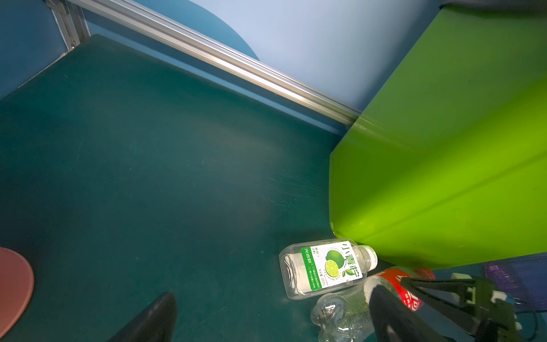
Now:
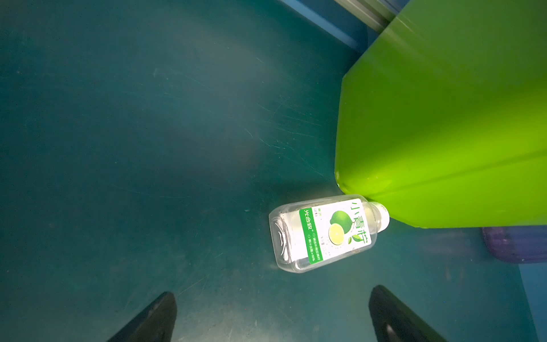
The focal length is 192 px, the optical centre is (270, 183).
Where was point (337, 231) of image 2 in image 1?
[332, 266]
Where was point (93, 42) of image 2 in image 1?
[171, 148]
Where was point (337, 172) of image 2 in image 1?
[331, 222]
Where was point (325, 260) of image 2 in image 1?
[323, 288]
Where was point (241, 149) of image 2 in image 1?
[257, 207]
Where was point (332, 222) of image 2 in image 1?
[327, 259]
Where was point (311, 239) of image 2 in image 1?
[311, 271]
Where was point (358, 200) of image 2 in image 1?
[347, 242]
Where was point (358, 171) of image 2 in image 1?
[346, 220]
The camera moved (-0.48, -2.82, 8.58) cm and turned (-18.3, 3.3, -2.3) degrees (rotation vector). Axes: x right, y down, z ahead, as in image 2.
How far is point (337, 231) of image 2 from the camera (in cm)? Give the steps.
Match in image 1: (332, 266)
Lens distortion: small, but non-square pixels can throw off triangulation
Estimated depth ≈ 20.8 cm
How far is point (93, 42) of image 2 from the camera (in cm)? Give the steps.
Match in image 1: (171, 148)
Lens distortion: small, but non-square pixels can throw off triangulation
Estimated depth ≈ 18.4 cm
